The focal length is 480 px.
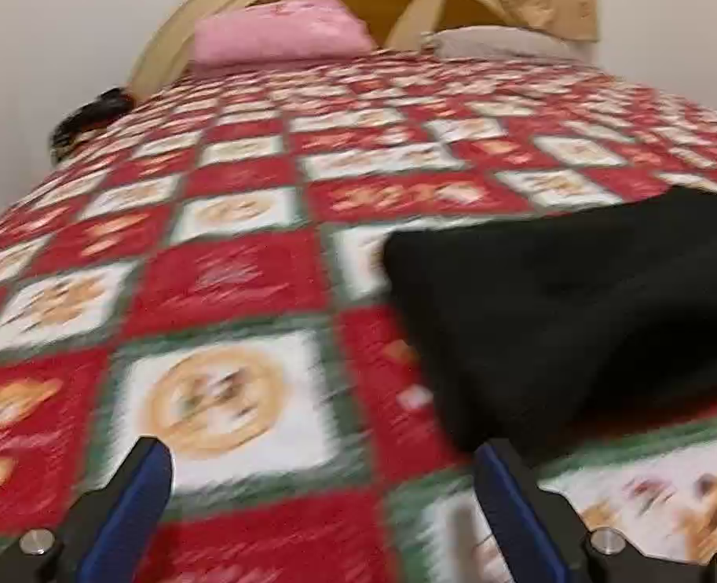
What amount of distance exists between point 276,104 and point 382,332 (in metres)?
0.65

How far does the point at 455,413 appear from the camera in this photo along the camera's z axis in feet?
0.47

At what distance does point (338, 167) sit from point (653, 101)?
0.90 metres

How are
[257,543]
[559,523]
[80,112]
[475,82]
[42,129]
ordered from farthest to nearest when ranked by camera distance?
[42,129] → [80,112] → [475,82] → [257,543] → [559,523]

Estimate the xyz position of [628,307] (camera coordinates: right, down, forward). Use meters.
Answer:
(0.088, 0.004, 0.137)

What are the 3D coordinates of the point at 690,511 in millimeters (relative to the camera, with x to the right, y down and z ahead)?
(107, 67, 113)

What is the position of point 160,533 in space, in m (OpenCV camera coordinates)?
(-0.055, 0.068, 0.115)

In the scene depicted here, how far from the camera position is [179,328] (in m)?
0.20

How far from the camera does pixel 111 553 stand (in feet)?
0.23

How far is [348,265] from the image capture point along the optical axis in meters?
0.24

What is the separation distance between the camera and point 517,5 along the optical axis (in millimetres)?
1666

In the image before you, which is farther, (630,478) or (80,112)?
(80,112)

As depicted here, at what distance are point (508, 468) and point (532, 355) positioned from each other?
0.05 metres

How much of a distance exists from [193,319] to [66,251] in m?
0.15

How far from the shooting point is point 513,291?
172 mm

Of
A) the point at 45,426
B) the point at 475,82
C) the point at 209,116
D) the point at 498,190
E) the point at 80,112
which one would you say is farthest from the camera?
the point at 80,112

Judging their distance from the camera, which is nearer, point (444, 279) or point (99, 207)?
point (444, 279)

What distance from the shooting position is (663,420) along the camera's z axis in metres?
0.14

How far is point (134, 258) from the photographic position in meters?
0.26

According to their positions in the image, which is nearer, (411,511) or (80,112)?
(411,511)

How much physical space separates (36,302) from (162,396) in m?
0.13

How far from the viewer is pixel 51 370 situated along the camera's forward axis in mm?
173

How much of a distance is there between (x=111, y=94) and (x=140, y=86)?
12.4 cm
